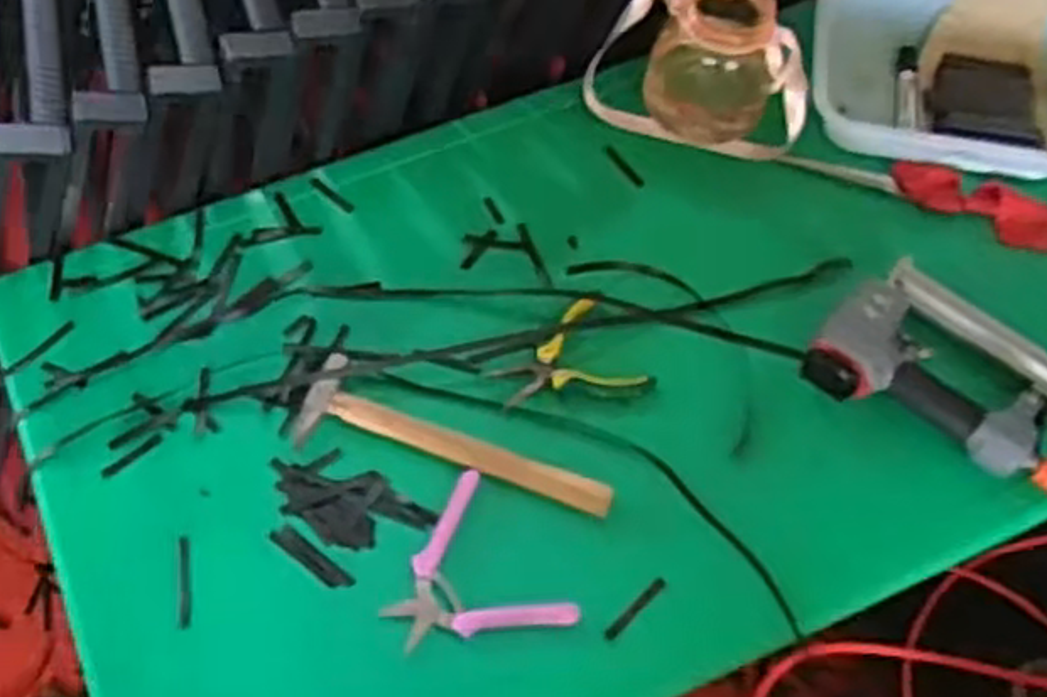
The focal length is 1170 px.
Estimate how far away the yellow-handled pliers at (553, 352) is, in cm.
103.5
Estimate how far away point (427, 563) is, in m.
0.94
